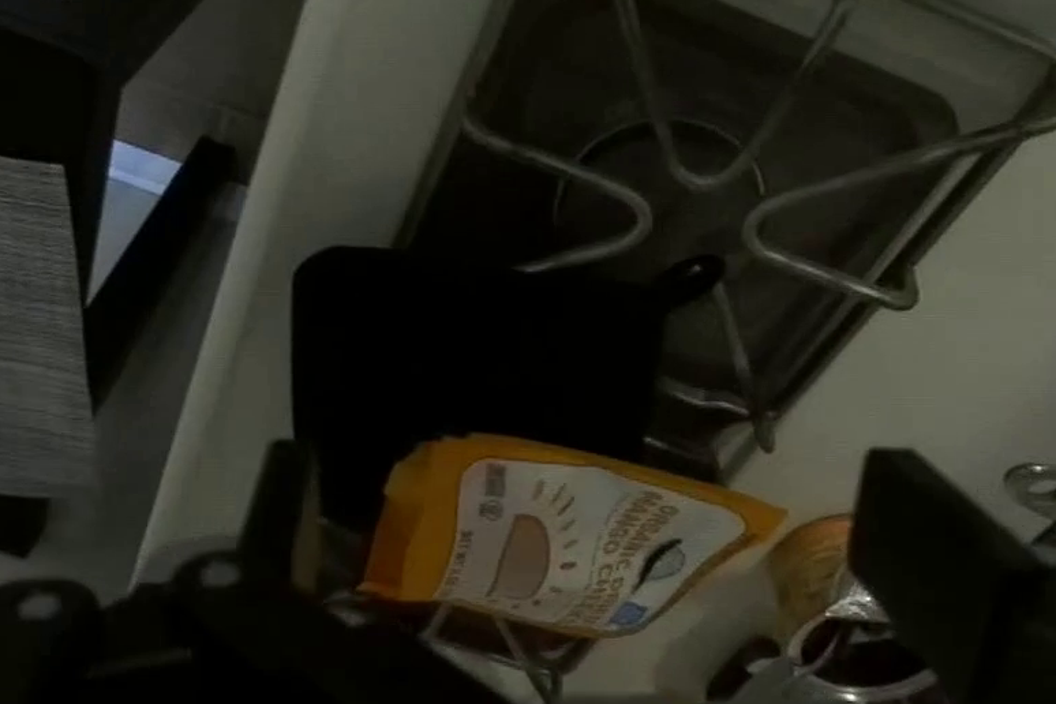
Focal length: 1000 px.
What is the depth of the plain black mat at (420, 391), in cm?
46.3
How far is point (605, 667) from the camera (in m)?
0.648
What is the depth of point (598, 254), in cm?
42.8
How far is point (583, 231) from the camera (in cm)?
44.1
